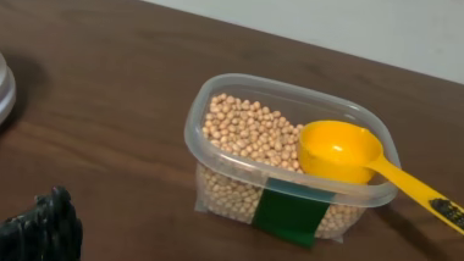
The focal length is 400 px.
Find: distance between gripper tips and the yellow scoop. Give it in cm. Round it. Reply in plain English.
The straight-line distance between the gripper tips and the yellow scoop is 23 centimetres.
